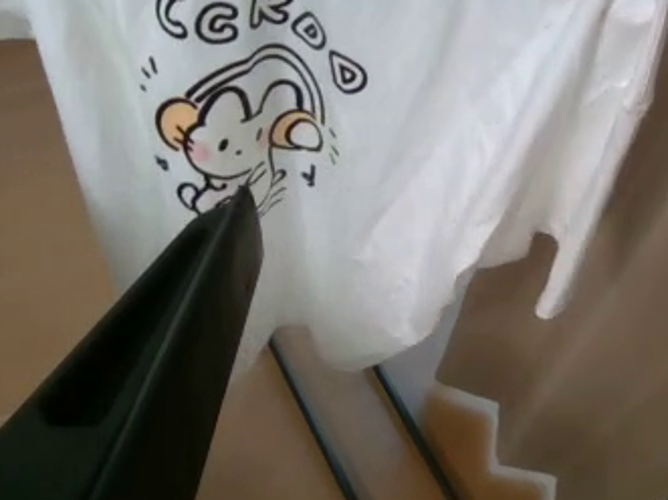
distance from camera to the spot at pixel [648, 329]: 28.2 inches
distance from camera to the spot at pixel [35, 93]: 64.2 inches
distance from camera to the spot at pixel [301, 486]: 46.2 inches
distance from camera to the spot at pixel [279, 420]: 48.7 inches
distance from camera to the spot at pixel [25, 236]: 55.5 inches
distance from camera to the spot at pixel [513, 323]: 39.5 inches
